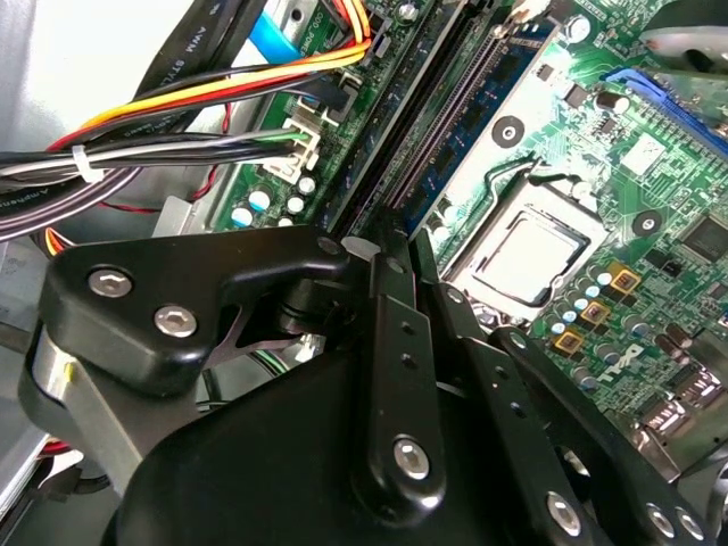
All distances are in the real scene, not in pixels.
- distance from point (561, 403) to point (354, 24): 11 cm
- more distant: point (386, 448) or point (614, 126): Point (614, 126)
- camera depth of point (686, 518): 8 cm
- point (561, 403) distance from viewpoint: 11 cm
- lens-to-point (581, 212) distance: 18 cm
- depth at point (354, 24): 12 cm
